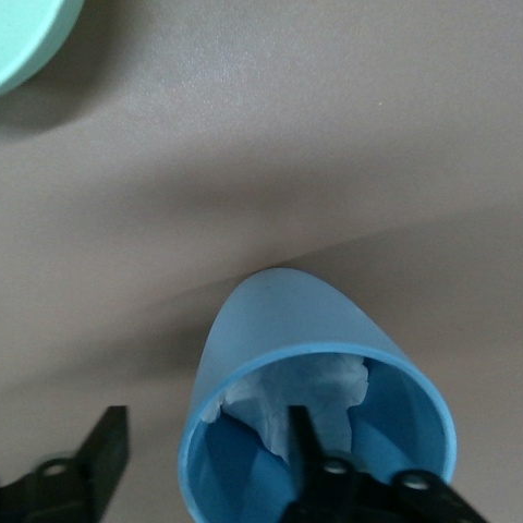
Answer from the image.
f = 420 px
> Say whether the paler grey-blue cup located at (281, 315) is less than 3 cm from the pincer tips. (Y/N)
N
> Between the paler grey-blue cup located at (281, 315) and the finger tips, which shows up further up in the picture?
the paler grey-blue cup located at (281, 315)
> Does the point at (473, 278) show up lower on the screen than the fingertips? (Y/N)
N
